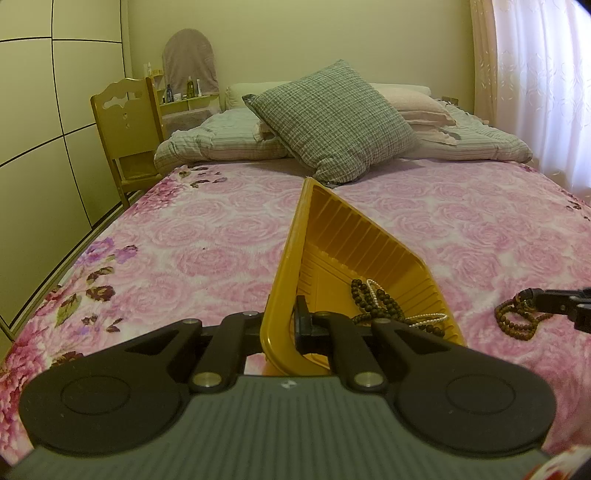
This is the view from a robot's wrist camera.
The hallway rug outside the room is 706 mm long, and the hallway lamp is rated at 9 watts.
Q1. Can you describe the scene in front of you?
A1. I'm looking across a bed in a bedroom, with pillows at the far end and a floral cover spread over it. A container with strings of beads in it sits in front of my gripper, and more beads are on the bed to the right. There's a chair and a small dressing area in the back left, beside a panelled wall or wardrobe.

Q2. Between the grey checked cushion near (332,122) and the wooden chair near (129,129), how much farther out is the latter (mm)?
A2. 410 mm

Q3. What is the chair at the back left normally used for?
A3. Sitting on.

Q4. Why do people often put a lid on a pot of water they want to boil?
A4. The lid traps heat and steam, so the water boils sooner.

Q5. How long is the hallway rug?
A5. 706 mm.

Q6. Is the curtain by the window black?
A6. No, it's white.

